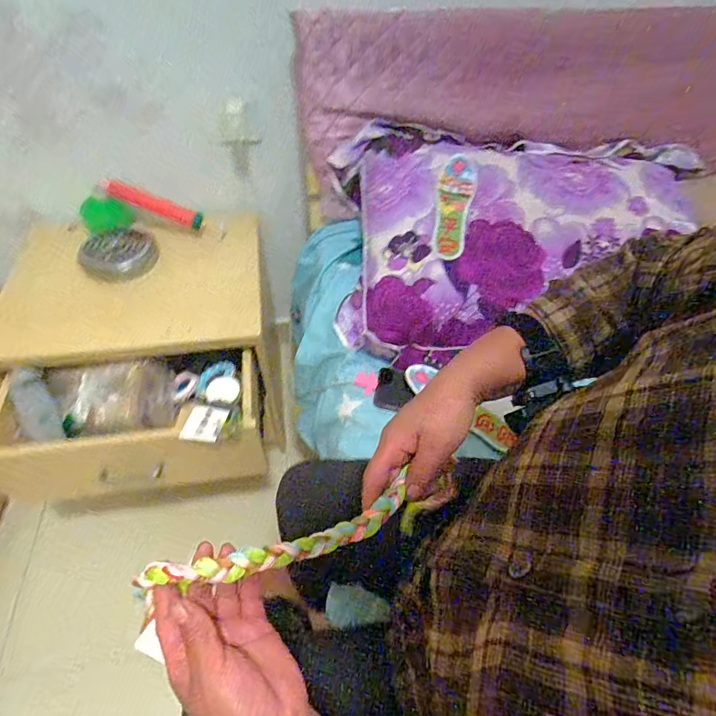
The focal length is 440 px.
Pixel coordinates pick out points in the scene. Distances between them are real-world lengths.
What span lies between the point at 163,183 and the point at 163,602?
917mm

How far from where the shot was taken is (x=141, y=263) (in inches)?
34.84

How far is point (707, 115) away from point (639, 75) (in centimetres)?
28.9

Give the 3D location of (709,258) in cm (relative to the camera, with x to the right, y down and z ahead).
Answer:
(24.9, -7.0, 30.9)

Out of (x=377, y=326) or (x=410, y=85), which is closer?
(x=377, y=326)

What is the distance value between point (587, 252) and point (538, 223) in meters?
0.101

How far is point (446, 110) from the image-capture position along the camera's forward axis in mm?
918

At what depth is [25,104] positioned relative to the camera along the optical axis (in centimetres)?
82.9

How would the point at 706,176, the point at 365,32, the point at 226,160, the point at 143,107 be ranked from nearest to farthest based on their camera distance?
the point at 365,32 → the point at 143,107 → the point at 226,160 → the point at 706,176

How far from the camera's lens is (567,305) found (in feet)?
1.180

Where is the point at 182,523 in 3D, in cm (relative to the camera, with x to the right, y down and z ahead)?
(-47.5, 44.8, 117.6)

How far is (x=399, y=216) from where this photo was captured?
31.61 inches

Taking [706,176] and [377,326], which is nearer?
[377,326]

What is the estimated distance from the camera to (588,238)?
2.617 feet

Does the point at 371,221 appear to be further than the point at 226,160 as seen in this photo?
No

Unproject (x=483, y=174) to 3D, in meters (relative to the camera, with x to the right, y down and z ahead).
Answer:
(0.231, -0.337, 0.813)

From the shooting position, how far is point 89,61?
30.69 inches

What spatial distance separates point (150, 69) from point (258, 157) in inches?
9.01

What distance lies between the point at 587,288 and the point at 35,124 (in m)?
1.027

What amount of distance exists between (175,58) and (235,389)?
58.1cm

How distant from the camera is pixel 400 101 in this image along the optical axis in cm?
90.6

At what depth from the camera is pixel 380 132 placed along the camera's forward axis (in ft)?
2.797

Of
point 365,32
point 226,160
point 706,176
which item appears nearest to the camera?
point 365,32
